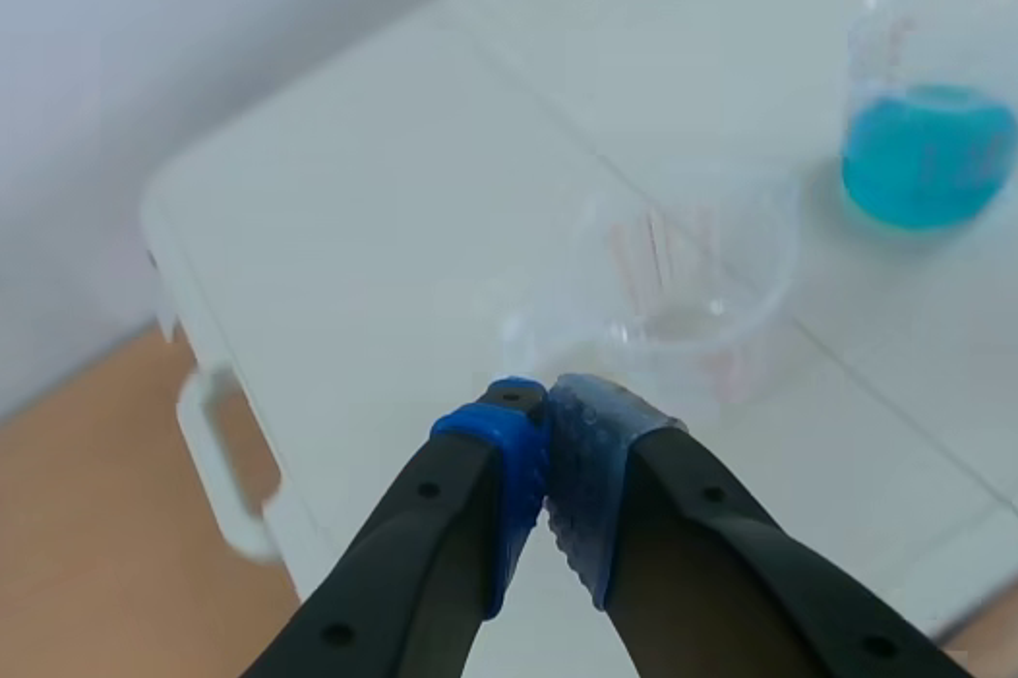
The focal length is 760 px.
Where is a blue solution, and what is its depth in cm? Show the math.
Position in the image: (929, 152)
Endpoints: (846, 141), (1010, 174)
Span in the image = sqrt((1010 - 846)**2 + (174 - 141)**2) = 167 px
Actual span ~ 7.4 cm
Depth = focal length * actual span / span in the image = 760 * 7.4 / 167 = 33.7 cm
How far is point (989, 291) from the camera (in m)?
0.352
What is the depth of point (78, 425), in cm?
77.6
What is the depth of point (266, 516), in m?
0.390
